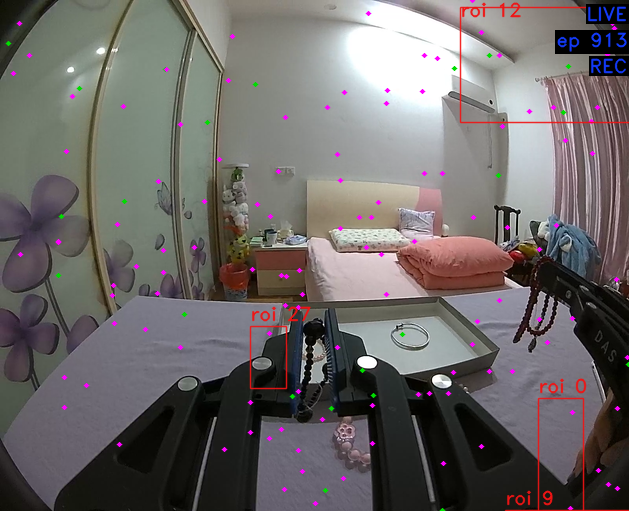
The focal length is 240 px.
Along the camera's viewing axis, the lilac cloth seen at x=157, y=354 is thirty centimetres out.
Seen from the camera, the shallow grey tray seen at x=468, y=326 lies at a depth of thirty-four centimetres.
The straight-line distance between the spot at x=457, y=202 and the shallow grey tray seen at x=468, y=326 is two hundred sixty-one centimetres.
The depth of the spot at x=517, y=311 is forty-two centimetres.
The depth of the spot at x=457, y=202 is two hundred forty-two centimetres.
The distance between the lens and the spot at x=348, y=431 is twenty centimetres.
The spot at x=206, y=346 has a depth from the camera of thirty-four centimetres.
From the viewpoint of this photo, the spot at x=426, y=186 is two hundred thirty-four centimetres away.
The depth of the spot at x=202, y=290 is one hundred eighty-two centimetres.
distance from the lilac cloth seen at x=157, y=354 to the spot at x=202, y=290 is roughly one hundred sixty-six centimetres
